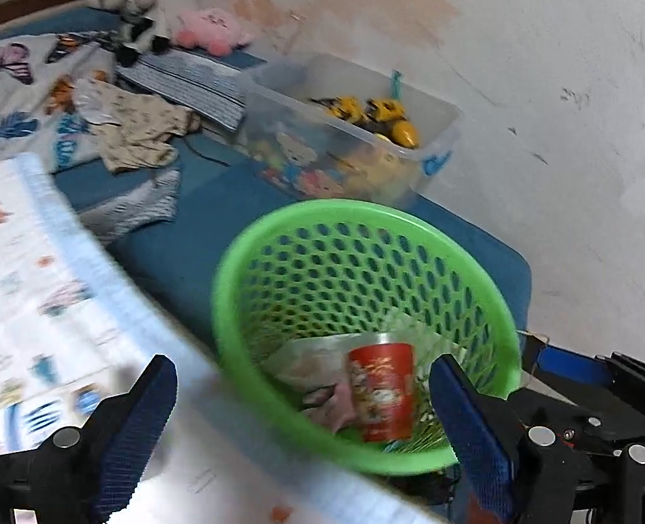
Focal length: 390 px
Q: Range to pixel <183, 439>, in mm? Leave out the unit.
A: 218
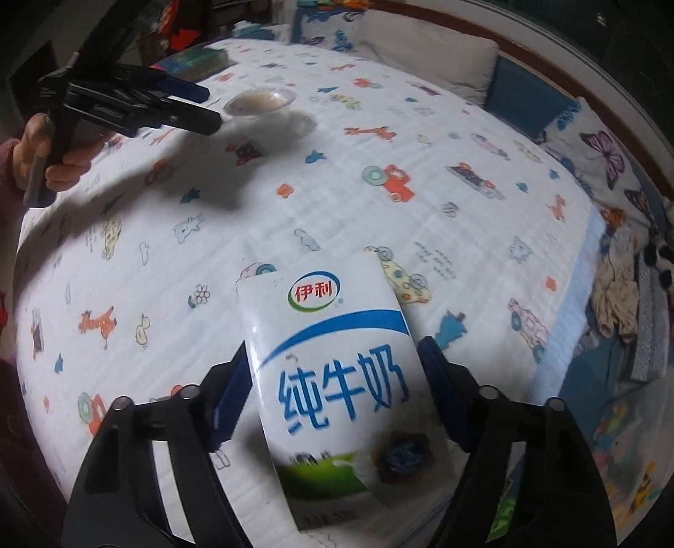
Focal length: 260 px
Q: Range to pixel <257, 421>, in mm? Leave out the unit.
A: 112
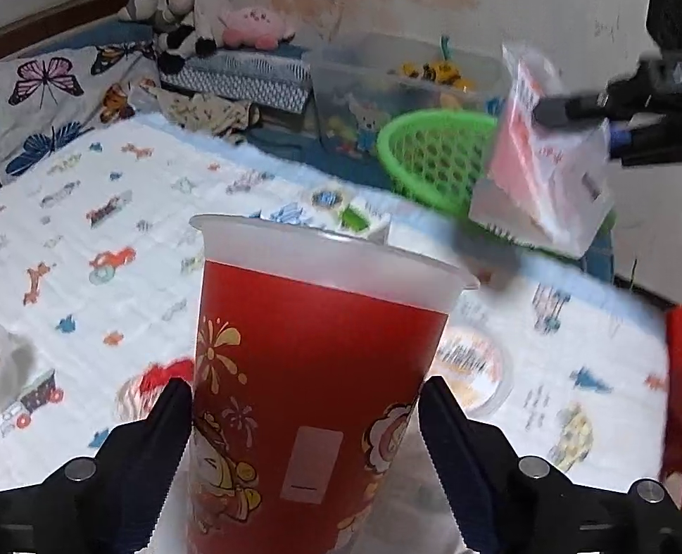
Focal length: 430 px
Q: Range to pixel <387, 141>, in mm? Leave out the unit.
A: 438
